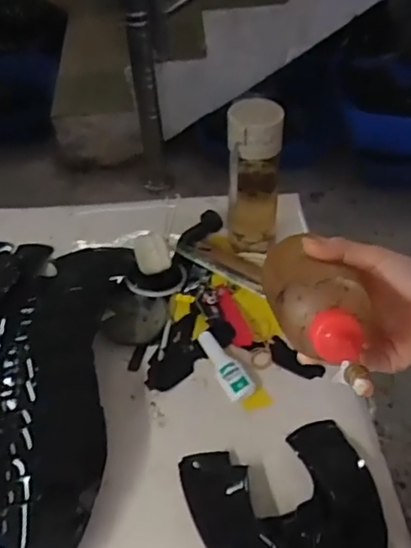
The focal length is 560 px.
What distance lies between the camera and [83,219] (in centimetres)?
87.0

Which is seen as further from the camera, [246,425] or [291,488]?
[246,425]

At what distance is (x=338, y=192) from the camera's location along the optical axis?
5.973 ft

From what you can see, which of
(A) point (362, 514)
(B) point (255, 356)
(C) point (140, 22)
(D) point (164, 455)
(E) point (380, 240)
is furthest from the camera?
(E) point (380, 240)

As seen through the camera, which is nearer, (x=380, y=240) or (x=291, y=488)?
(x=291, y=488)

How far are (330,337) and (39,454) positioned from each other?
0.349 m

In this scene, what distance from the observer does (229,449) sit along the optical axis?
1.961 ft

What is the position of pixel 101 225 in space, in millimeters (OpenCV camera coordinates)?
(-161, -74, 873)

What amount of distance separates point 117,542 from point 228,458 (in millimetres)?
129

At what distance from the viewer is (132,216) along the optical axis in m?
0.878

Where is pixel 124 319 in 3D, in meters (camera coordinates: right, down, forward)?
(-0.100, 0.055, 0.707)

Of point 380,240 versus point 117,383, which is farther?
point 380,240

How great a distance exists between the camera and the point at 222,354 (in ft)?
2.173

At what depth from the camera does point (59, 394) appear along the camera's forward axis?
0.570m

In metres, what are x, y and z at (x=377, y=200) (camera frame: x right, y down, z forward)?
(0.543, -0.232, 1.752)

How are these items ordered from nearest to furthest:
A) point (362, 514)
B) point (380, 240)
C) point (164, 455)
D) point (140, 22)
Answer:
point (362, 514), point (164, 455), point (140, 22), point (380, 240)

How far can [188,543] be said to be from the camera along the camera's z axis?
21.03 inches

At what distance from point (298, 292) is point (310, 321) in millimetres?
19

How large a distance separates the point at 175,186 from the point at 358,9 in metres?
0.795

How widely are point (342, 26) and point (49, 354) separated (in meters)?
1.446

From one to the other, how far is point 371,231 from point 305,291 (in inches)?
57.68

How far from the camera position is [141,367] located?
2.194ft

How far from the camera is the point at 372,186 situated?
1.795 meters
